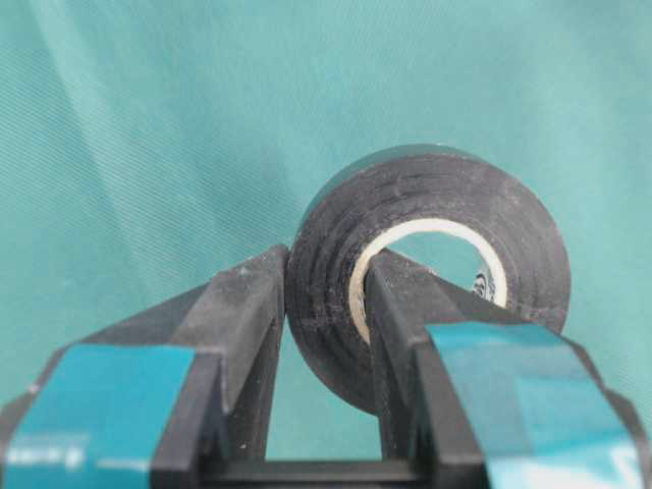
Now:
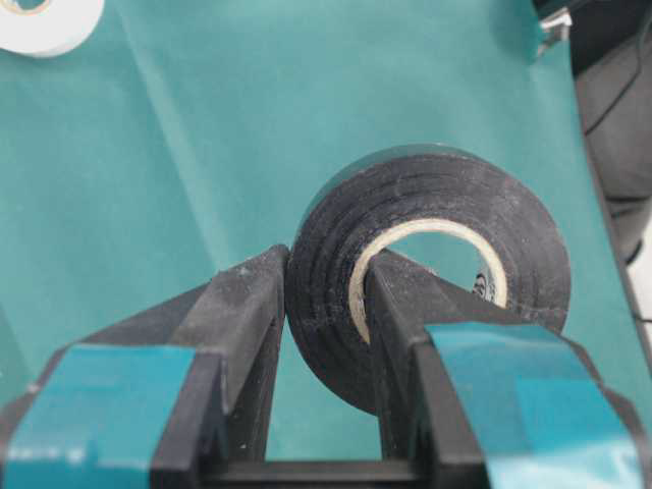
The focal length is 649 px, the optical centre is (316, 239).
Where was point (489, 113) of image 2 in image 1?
[594, 63]
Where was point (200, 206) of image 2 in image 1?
[130, 209]
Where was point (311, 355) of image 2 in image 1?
moved
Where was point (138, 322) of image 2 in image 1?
on the gripper
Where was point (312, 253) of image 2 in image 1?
moved
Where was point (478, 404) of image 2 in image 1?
on the gripper
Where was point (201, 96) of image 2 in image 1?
[128, 31]
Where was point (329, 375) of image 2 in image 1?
moved
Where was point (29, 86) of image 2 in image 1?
out of view
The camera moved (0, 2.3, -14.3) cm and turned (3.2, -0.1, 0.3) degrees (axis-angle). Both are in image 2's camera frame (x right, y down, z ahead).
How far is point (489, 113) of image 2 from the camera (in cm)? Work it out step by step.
Match in image 1: (594, 63)
Lens distortion: small
Without the rotation = (594, 63) rotated by (-3.2, 0.1, -0.3) degrees = (591, 100)
Disparity in x = 591 - 489 = 102 px
Pixels from centre = 591 - 316 = 275 px
Depth = (focal length * move right - pixels from centre * move ahead) / disparity = (649 * 0 - 275 * (-14.3)) / 102 = (0 - (-3932.5)) / 102 = 3932.5 / 102 = 38.6 cm
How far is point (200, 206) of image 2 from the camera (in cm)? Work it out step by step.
Match in image 1: (130, 209)
Lens distortion: small
Without the rotation = (130, 209) rotated by (-3.2, 0.1, -0.3) degrees = (131, 246)
Disparity in x = 131 - 200 = -69 px
Pixels from centre = 131 - 316 = -185 px
Depth = (focal length * move right - pixels from centre * move ahead) / disparity = (649 * 0 - (-185) * (-14.3)) / (-69) = (0 - 2645.5) / (-69) = -2645.5 / (-69) = 38.3 cm
